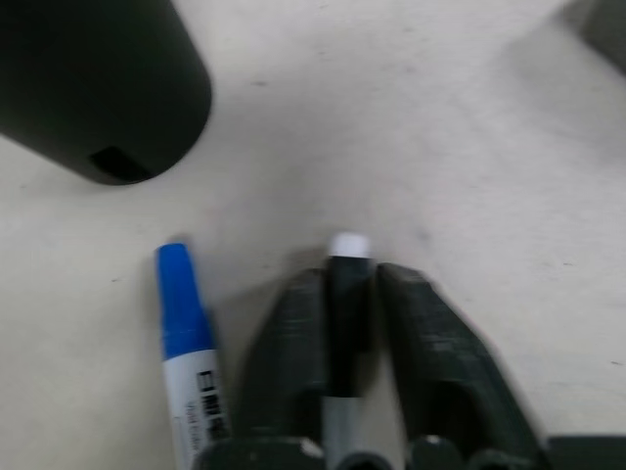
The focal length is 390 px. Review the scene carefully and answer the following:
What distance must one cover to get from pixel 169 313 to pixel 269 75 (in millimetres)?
87

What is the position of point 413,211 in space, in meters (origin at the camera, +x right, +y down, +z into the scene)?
(0.029, -0.008, 0.114)

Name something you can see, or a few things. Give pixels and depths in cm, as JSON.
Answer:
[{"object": "black-capped marker", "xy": [349, 305], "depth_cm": 9.5}, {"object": "blue-capped marker", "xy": [187, 334], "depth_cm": 10.7}]

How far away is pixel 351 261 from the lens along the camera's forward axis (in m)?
0.099

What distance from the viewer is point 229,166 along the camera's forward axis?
128 millimetres

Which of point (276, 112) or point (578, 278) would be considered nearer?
point (578, 278)

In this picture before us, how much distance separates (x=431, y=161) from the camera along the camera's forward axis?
0.117m

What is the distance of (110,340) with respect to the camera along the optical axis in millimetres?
115

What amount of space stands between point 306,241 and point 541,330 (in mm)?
68

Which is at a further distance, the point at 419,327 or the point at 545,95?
the point at 545,95

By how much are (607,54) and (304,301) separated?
0.402ft

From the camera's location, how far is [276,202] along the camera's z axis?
0.121 metres

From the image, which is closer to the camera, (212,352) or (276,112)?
(212,352)

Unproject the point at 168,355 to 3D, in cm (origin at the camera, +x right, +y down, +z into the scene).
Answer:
(-4.0, 3.3, 10.5)

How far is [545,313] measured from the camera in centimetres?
10.0

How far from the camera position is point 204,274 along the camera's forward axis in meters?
0.117

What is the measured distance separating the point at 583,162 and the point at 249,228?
0.100 metres

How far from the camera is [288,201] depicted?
0.120m
